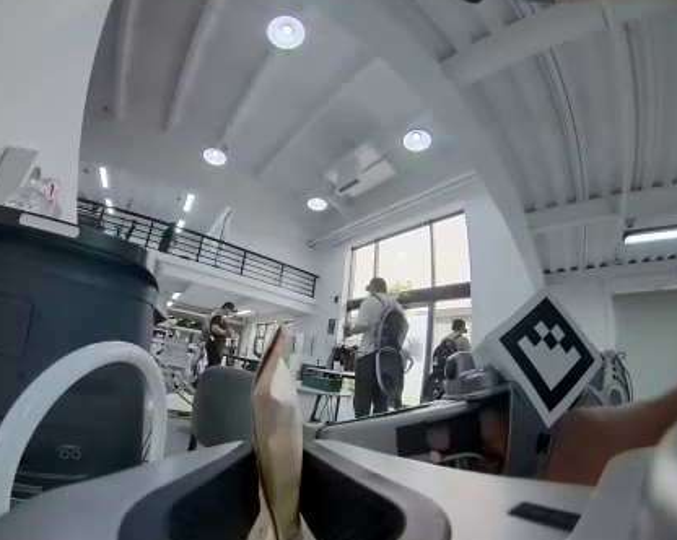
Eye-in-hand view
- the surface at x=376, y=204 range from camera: 6.09 m
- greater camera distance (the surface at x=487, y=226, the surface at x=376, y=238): the surface at x=376, y=238
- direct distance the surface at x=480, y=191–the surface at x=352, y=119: 2.74 m
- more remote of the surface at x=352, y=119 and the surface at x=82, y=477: the surface at x=352, y=119
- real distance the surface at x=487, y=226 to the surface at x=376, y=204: 2.54 m
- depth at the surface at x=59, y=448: 0.20 m
